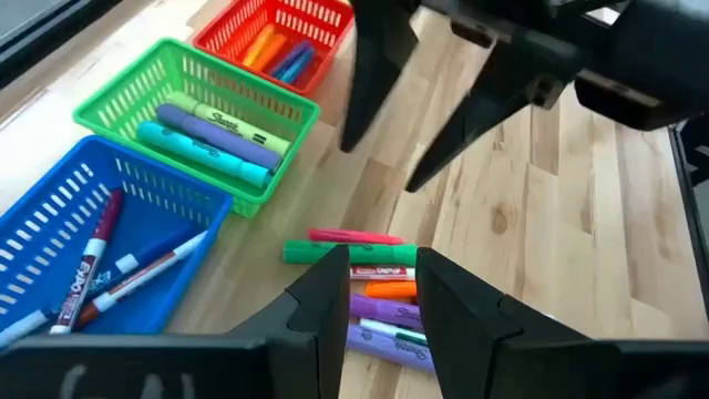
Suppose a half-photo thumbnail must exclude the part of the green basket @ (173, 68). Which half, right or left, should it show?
Right.
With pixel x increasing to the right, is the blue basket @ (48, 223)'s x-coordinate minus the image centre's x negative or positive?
Negative.
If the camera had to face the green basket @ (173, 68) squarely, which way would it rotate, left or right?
Left.
